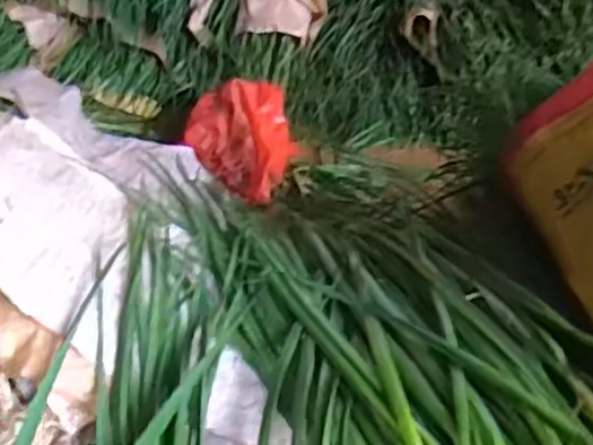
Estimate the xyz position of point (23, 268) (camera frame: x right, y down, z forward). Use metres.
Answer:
(-0.206, 0.034, 0.563)

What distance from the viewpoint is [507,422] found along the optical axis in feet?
1.851

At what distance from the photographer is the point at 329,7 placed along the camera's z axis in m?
2.065

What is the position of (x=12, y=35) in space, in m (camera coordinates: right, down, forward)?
(-0.734, -0.484, 1.937)

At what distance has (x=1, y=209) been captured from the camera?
1.936 feet

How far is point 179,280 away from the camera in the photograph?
0.690 meters

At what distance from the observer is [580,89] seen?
768 mm

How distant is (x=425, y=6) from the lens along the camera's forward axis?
1.978 m

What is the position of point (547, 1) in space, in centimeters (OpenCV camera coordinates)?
(62.4, -55.0, 193.0)

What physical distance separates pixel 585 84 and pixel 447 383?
351mm

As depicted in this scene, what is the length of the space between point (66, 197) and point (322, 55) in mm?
1418

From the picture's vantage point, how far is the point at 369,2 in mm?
2027

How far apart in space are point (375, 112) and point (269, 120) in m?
0.356

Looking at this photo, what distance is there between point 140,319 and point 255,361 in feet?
0.354

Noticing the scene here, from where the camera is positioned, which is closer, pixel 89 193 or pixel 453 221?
pixel 89 193

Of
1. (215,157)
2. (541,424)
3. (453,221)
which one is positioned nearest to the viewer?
(541,424)

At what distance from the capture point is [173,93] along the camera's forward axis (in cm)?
203.7

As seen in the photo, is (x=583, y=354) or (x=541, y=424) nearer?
(x=541, y=424)

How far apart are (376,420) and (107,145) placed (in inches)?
20.27

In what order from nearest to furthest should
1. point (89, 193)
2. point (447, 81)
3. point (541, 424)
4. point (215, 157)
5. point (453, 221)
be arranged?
point (541, 424) → point (89, 193) → point (453, 221) → point (215, 157) → point (447, 81)

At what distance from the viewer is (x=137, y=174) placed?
0.844 m

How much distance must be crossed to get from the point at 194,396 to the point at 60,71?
1.691 metres

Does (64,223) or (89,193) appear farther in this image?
(89,193)
